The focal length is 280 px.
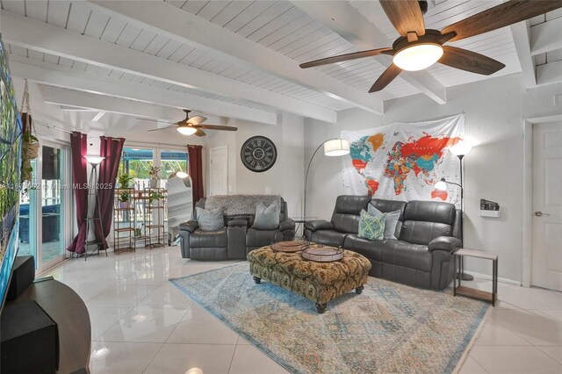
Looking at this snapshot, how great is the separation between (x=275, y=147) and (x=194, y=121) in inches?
72.2

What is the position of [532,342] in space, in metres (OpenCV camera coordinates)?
(2.00, 1.24, 2.20)

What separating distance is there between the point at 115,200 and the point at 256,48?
4.38 meters

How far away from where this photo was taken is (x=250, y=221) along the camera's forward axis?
5.05m

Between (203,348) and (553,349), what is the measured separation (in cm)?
269

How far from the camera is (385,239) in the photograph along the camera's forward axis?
3.79 m

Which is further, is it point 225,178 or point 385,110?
point 225,178

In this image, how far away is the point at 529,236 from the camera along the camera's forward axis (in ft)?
11.0

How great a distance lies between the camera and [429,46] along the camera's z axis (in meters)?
1.76

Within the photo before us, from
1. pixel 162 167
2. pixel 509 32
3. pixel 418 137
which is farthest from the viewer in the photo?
pixel 162 167

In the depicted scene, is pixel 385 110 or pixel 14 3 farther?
pixel 385 110

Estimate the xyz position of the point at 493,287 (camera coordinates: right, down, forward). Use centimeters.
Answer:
(216, 102, 279)

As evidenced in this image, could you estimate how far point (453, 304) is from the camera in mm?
2840

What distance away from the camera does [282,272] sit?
9.73 ft

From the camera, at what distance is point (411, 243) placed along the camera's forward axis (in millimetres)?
3686

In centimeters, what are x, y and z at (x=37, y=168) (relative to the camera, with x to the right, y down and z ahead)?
(-341, -26, 386)

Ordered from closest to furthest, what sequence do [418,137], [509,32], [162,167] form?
[509,32]
[418,137]
[162,167]

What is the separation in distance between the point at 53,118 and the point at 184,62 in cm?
262

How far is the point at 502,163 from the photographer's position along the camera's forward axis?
3.52m

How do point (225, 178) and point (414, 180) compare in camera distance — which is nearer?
point (414, 180)

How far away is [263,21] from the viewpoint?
2344 millimetres

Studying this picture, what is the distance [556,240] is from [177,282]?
4612mm

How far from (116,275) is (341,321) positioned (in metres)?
3.15
